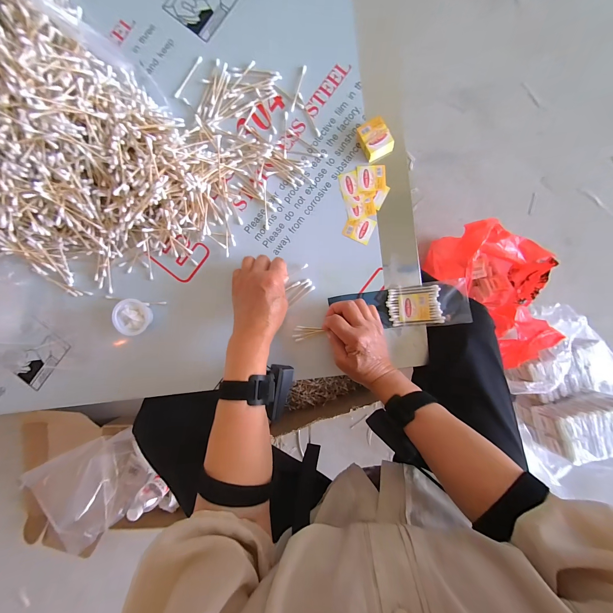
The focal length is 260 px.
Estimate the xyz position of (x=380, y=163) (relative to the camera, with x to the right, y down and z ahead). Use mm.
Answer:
(115, -223, 413)

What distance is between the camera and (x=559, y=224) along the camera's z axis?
85.0 centimetres

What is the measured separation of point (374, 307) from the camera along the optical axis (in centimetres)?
40.0

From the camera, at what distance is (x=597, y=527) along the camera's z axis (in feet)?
0.61

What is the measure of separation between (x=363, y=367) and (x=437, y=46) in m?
1.09

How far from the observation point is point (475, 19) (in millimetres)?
851

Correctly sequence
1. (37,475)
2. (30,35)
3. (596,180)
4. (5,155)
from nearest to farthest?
(30,35) < (5,155) < (37,475) < (596,180)

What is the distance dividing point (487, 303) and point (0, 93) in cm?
101.9

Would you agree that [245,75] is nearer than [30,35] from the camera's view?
No

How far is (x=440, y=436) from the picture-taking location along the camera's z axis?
0.944 ft

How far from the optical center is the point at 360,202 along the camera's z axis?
412mm

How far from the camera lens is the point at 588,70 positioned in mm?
888

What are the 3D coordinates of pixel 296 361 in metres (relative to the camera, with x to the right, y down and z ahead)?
(-0.017, 0.093, 0.446)

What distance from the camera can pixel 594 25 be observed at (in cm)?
87.7

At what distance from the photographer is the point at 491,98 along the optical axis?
0.86 metres

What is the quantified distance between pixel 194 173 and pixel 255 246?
0.449ft

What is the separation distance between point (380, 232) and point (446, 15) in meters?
0.97

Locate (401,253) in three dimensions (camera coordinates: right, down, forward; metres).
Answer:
(0.148, -0.083, 0.411)

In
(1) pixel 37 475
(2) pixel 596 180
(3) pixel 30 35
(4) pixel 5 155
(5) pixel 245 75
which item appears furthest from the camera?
(2) pixel 596 180

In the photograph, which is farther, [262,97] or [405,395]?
[262,97]

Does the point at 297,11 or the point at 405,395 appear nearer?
the point at 405,395

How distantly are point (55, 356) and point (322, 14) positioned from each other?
0.70 m

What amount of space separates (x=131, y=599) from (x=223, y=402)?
6.53 inches
